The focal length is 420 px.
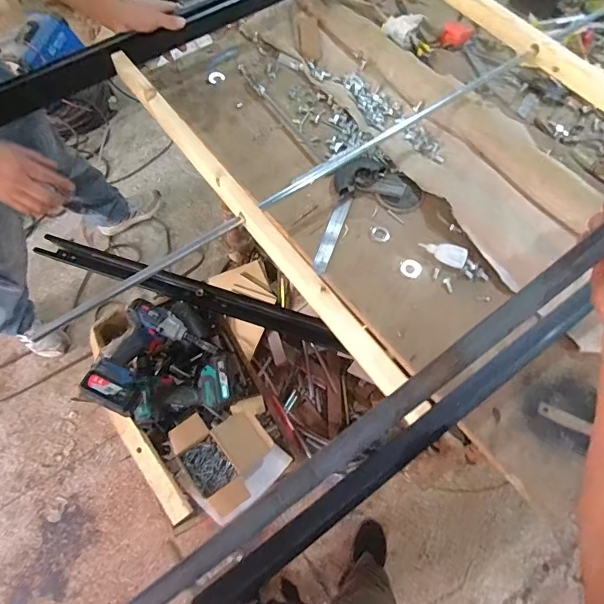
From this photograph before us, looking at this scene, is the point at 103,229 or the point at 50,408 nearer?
the point at 50,408

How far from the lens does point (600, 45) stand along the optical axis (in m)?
1.15

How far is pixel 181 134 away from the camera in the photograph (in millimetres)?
815

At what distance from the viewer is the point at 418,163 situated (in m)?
0.92

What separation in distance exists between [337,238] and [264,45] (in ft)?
1.94

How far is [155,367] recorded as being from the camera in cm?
101.3

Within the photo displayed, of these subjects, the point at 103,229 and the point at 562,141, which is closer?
the point at 562,141

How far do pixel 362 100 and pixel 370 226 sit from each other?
1.105 ft

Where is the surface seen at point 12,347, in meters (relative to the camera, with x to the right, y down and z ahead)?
(-1.139, 0.179, 1.622)

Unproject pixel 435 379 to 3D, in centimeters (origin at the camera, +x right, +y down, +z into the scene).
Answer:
(12.1, 7.1, 38.7)

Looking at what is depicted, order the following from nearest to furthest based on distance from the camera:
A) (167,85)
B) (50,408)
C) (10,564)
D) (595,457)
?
(595,457) < (167,85) < (10,564) < (50,408)

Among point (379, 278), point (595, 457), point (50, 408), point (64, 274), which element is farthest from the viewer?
point (64, 274)

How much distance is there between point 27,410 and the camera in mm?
1514

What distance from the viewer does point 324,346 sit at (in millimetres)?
1584

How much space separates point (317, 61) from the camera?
3.488ft

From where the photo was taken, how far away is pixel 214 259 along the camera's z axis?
1.83m

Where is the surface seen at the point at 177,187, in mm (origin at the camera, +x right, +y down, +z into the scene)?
(-604, -553, 2064)

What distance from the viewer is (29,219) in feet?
6.05

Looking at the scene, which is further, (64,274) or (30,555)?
(64,274)

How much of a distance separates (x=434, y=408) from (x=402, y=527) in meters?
1.01

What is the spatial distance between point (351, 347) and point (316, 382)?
3.152ft

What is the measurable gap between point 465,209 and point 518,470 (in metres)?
0.49

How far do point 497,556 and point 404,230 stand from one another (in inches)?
46.47
